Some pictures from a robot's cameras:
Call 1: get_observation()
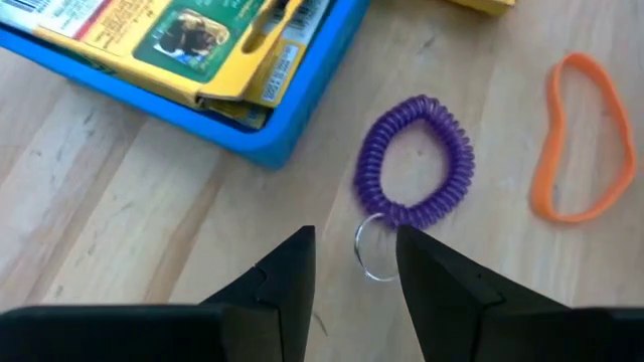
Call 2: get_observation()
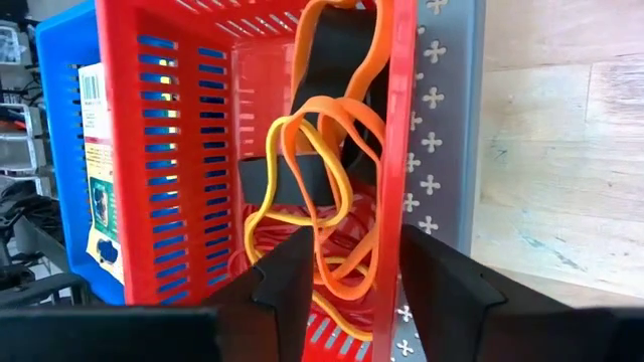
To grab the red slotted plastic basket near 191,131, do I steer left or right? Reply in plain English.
Horizontally, the red slotted plastic basket near 191,131 is offset from the gripper to the left.

